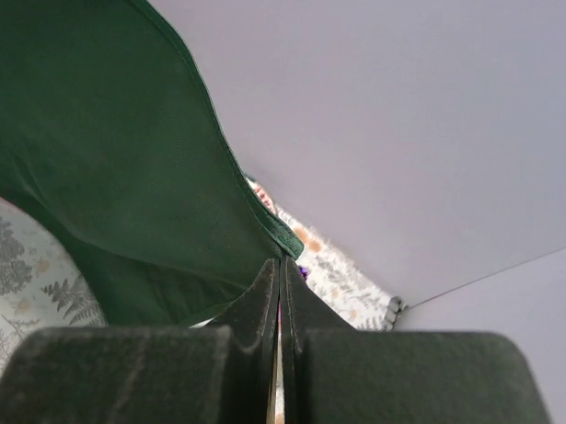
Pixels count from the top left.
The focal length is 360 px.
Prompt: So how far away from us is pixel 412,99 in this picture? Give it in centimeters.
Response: 55.3 centimeters

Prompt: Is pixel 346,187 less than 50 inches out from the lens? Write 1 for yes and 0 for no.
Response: 1

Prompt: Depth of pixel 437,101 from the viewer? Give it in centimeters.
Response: 53.7 centimeters

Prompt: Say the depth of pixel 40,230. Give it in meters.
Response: 0.531 meters

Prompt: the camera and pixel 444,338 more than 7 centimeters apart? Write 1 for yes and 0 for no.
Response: 0

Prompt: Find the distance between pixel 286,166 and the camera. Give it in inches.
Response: 29.0 inches

